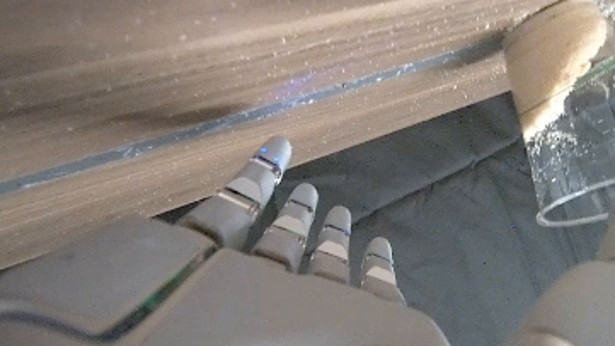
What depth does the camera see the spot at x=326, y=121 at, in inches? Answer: about 12.3 inches
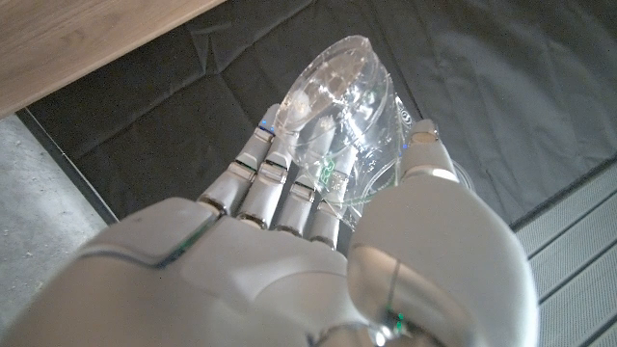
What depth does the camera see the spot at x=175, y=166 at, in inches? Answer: about 20.2 inches
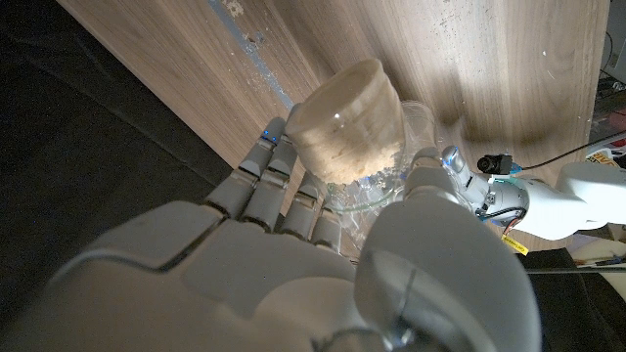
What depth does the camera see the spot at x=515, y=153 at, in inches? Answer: about 17.3 inches
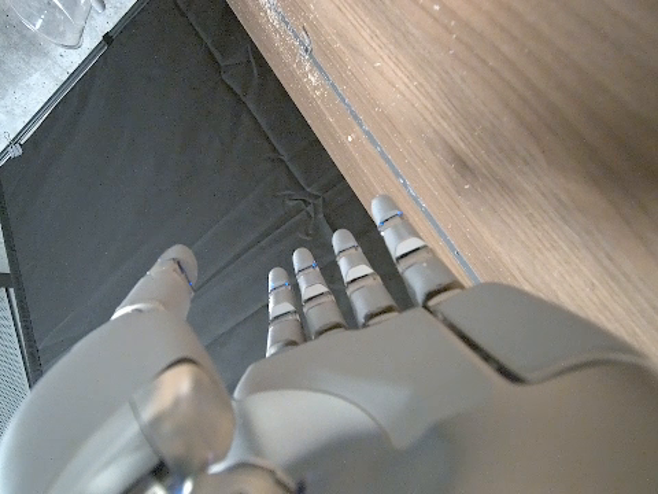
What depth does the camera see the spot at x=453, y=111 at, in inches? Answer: about 7.0 inches
